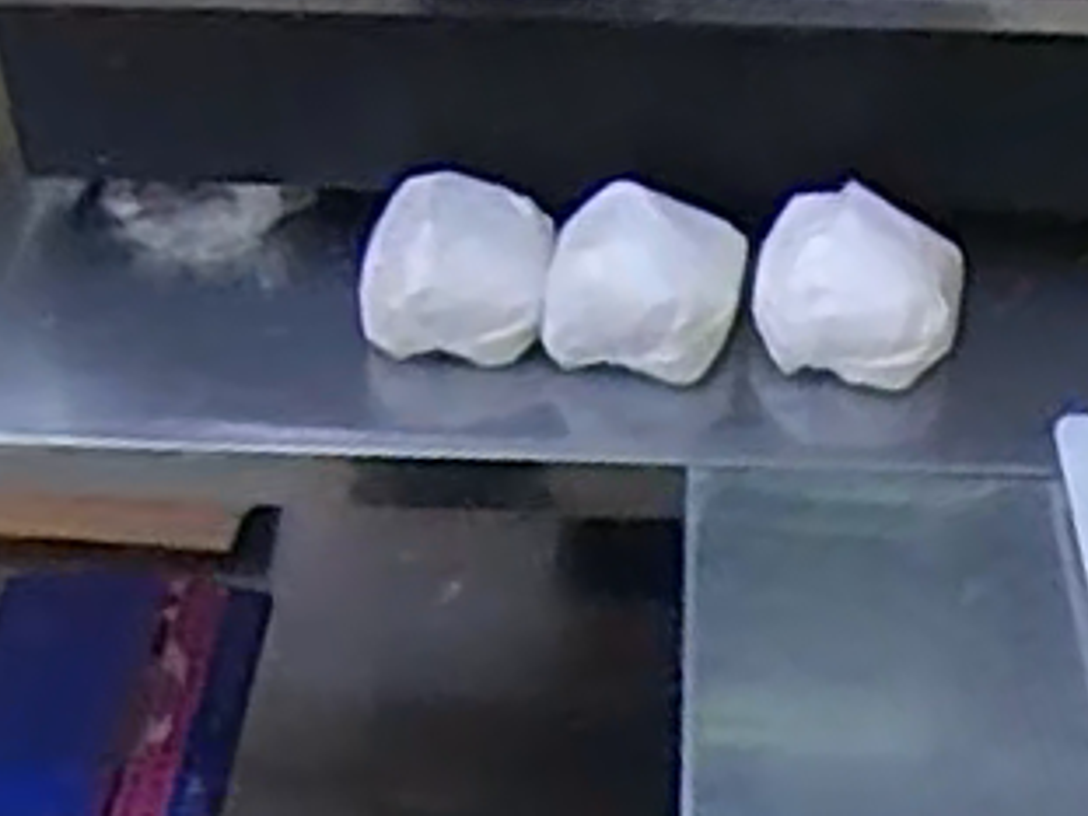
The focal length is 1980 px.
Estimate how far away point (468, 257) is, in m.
0.810
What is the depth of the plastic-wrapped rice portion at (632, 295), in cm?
82.5
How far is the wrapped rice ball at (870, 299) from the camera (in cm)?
81.8
